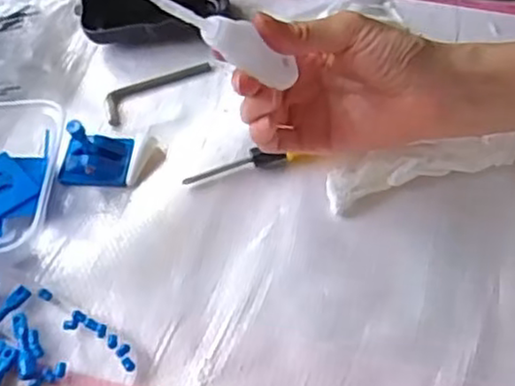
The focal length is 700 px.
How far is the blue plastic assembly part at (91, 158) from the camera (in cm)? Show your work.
Edge pixels: (65, 152), (131, 162)
Actual size ~ 4.2 cm
Apparent size = sqrt((131 - 65)**2 + (162 - 152)**2) = 67 px
Depth = focal length * actual size / apparent size = 700 * 4.2 / 67 = 43.9 cm
